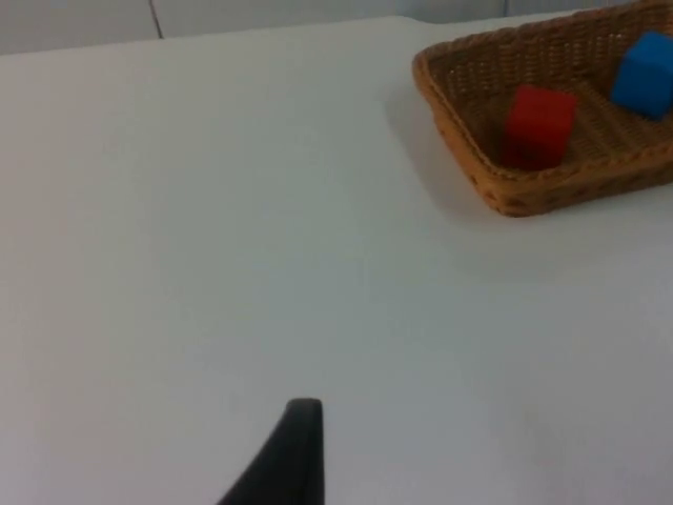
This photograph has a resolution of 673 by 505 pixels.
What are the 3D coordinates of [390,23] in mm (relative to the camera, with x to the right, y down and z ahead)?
(56, -269, 727)

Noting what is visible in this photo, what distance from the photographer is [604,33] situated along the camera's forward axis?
615 mm

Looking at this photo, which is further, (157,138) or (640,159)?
(157,138)

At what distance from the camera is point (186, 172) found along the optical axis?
0.578 metres

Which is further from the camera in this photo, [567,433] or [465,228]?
[465,228]

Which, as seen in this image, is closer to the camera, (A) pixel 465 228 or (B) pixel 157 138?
(A) pixel 465 228

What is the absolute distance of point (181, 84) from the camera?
66.3 cm

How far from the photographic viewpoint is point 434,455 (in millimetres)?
405

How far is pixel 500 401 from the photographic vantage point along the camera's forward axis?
0.427 metres

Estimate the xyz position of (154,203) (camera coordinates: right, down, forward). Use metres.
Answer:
(-0.159, -0.052, 0.553)

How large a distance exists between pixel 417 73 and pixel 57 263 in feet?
1.104

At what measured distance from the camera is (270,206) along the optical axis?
547mm

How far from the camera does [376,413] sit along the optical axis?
423 millimetres

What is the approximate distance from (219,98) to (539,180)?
336mm

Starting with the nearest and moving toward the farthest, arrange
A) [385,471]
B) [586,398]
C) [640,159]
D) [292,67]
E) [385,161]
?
1. [385,471]
2. [586,398]
3. [640,159]
4. [385,161]
5. [292,67]

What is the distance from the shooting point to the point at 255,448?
410 mm

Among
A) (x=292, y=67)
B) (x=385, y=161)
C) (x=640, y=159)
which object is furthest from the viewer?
(x=292, y=67)

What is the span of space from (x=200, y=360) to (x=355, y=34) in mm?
431

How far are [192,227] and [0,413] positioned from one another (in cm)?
19.5

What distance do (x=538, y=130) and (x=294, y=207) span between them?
20.7 cm

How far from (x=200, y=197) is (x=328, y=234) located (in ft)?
0.393

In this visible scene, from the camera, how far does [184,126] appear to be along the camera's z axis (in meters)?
0.619

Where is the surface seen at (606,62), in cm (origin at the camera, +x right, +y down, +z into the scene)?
(25.8, -19.6, 63.3)
